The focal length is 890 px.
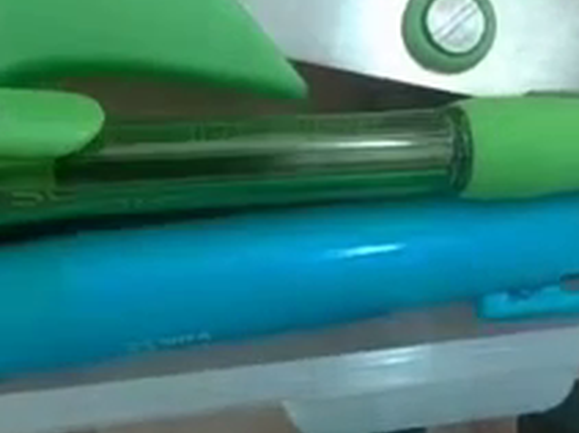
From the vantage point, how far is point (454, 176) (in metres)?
0.090

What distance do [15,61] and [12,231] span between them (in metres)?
0.016

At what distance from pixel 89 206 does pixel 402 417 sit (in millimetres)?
36

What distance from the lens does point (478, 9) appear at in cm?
9.8

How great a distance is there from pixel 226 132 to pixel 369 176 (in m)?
0.015

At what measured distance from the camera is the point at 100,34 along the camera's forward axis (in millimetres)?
89

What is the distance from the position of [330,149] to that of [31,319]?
32mm

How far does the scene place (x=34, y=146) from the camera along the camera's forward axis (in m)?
0.082

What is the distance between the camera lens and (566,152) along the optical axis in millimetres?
90

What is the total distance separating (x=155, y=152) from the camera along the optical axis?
8.7 cm

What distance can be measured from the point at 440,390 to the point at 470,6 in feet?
0.141

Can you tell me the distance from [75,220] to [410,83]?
0.037 metres

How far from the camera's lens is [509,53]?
0.319 ft

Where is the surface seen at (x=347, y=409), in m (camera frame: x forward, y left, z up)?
(0.089, -0.006, -0.019)

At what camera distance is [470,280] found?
0.090m

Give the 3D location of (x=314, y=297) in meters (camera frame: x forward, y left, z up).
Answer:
(0.087, -0.003, -0.008)

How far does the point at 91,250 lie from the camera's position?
86 mm

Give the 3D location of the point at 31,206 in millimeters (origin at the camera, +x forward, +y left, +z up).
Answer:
(86, 24, 1)
